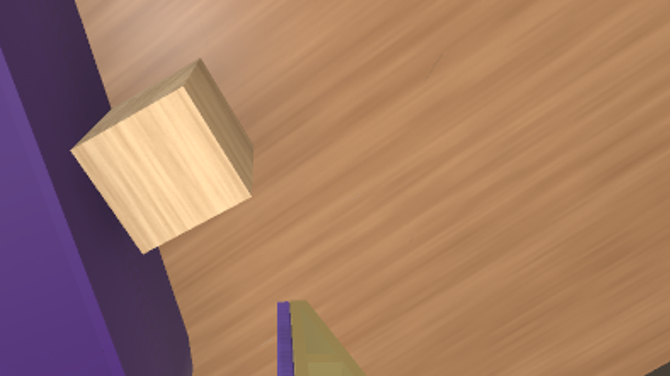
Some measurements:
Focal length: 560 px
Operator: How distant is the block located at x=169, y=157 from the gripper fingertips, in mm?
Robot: 70 millimeters
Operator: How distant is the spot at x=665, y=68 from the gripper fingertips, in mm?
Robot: 216 millimeters
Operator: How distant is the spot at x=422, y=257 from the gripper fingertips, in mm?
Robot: 160 millimeters
